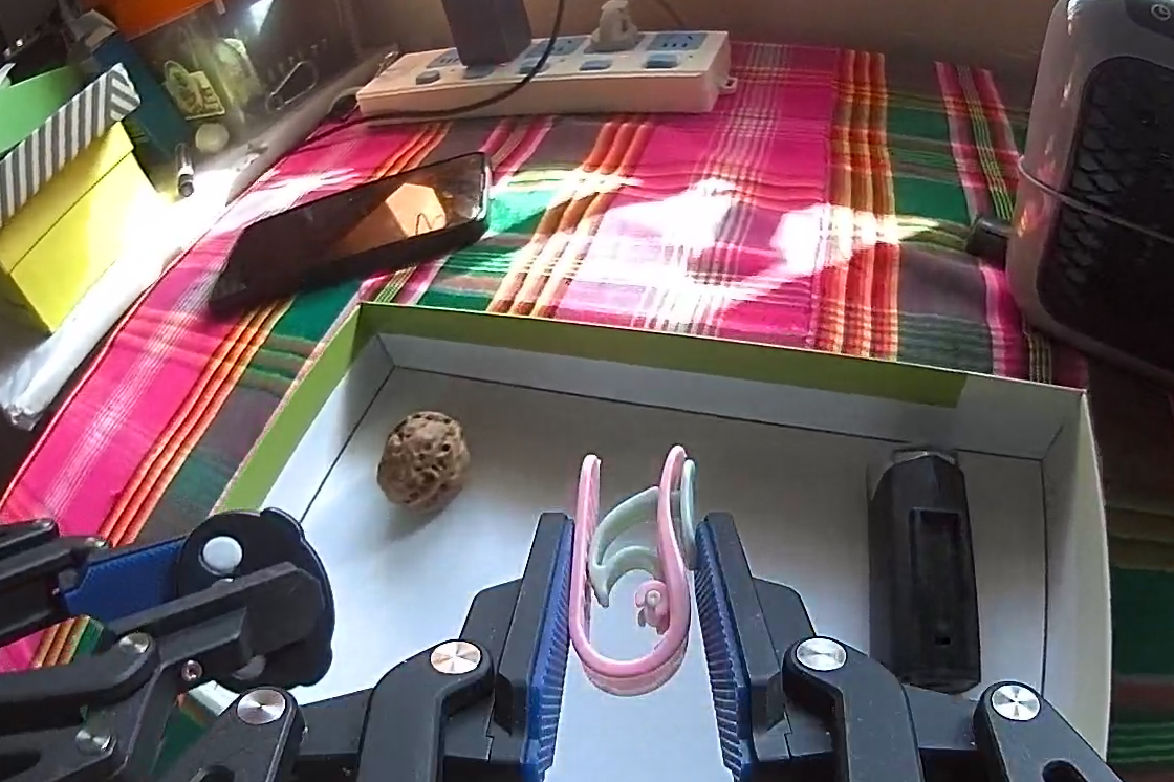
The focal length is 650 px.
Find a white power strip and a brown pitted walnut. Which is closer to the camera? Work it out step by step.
White power strip: at (550, 83), depth ≈ 35.7 cm
Brown pitted walnut: at (425, 473), depth ≈ 18.2 cm
Compare the depths: 18.2 < 35.7
Answer: brown pitted walnut
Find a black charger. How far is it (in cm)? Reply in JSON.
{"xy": [482, 9], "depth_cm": 35.3}
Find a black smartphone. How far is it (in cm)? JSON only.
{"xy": [356, 242], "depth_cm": 29.1}
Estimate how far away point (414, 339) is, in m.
0.22
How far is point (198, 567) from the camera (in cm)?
12.9
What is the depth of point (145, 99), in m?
0.44
